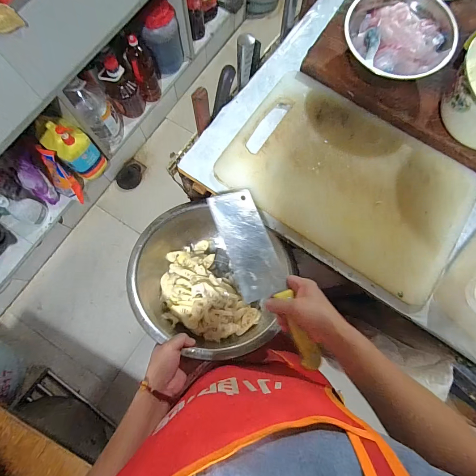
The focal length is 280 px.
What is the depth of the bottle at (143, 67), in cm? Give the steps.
Edges: (131, 34), (154, 102)
True size ≈ 33.0 cm
Apparent size = √((154 - 131)² + (102 - 34)²) = 72 px
Distance = focal length × true size / apparent size = 280 × 33.0 / 72 = 128.3 cm
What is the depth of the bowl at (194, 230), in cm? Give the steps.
Edges: (126, 272), (294, 272)
True size ≈ 32.3 cm
Apparent size = 294 - 126 = 168 px
Distance = focal length × true size / apparent size = 280 × 32.3 / 168 = 53.8 cm
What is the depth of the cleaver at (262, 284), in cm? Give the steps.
Edges: (232, 191), (310, 369)
True size ≈ 29.2 cm
Apparent size = √((310 - 232)² + (369 - 191)²) = 194 px
Distance = focal length × true size / apparent size = 280 × 29.2 / 194 = 42.1 cm
